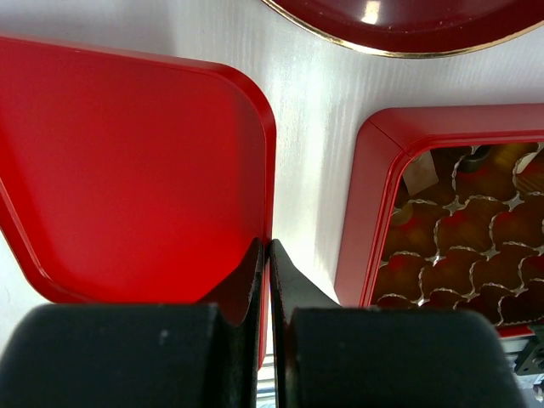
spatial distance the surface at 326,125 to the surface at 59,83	5.9 in
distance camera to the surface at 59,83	5.7 in
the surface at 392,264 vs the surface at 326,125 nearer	the surface at 326,125
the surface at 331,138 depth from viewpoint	8.9 in
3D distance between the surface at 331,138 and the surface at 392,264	4.6 in
